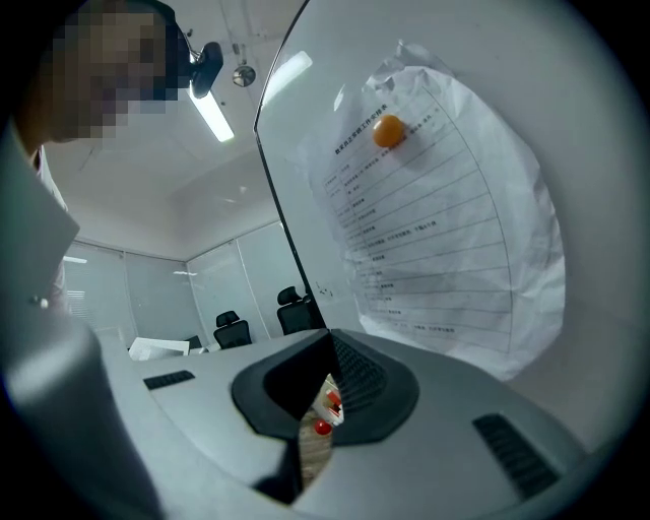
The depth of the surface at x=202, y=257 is 90.0 inches.
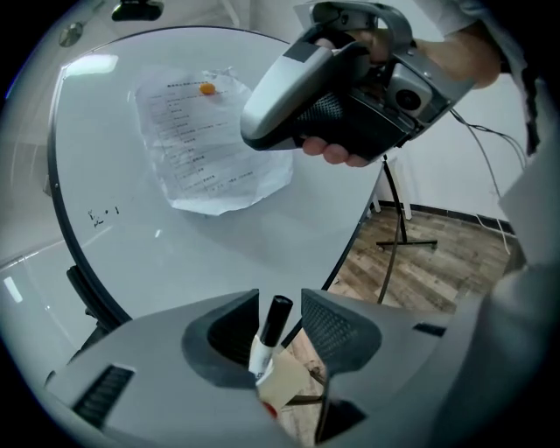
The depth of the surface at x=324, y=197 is 11.2 inches.
